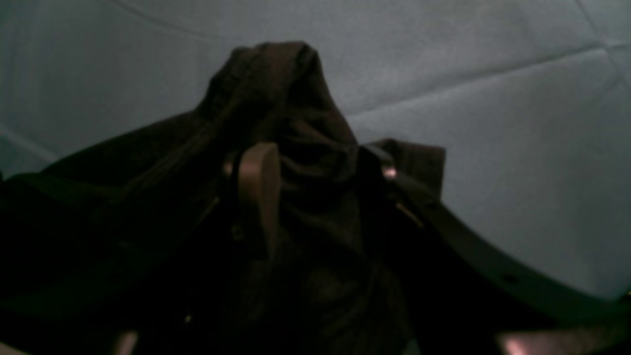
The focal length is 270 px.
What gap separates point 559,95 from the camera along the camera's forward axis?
200mm

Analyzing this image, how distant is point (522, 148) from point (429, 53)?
3.74 inches

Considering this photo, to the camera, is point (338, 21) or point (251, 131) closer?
point (251, 131)

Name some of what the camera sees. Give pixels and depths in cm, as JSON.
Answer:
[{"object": "T-shirt", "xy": [276, 88], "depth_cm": 13.0}]

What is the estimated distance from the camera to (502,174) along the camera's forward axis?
0.589 feet

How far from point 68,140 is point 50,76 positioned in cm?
5.5

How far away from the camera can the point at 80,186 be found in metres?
0.119

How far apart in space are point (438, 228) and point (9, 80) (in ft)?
0.942

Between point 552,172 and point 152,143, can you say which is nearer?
point 152,143

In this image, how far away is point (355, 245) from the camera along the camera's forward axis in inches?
4.84

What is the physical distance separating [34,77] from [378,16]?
0.255 m

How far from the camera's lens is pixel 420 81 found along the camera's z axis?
0.642ft

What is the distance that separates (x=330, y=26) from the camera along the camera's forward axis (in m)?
0.205

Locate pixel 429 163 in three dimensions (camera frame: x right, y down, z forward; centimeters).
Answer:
(5.4, -0.7, 12.8)

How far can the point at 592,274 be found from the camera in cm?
16.5

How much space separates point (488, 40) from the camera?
209mm

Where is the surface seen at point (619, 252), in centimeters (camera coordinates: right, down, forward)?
(19.5, 4.8, 17.0)
